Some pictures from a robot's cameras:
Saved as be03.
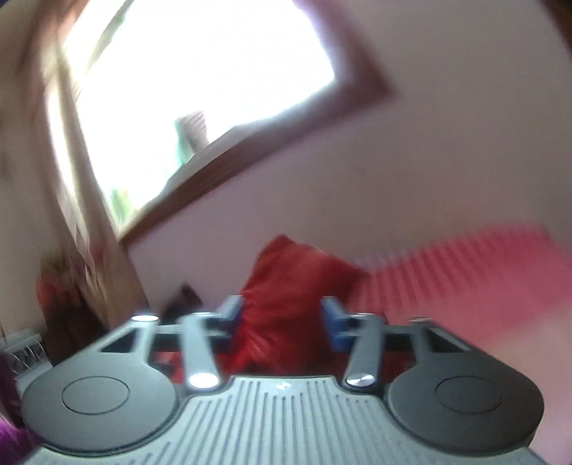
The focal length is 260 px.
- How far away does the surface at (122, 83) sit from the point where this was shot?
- approx. 84.3 cm
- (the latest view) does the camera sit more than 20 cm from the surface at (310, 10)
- yes
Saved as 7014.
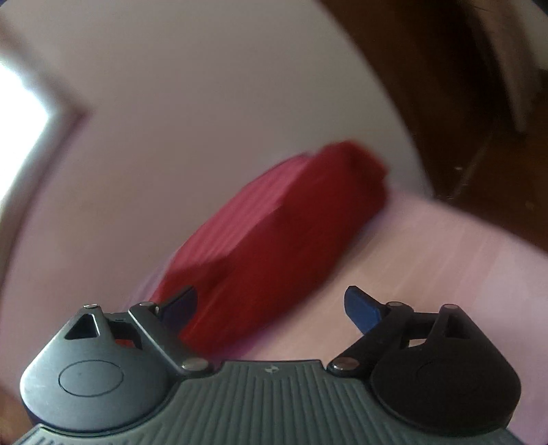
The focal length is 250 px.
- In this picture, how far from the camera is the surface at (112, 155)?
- approx. 33.0 cm
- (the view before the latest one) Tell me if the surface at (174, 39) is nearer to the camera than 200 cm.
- yes
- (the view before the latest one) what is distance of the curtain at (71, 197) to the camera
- approx. 85.3 cm
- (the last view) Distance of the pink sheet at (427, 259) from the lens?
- approx. 19.1 cm
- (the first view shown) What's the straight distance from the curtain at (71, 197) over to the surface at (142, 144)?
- approx. 38.5 cm
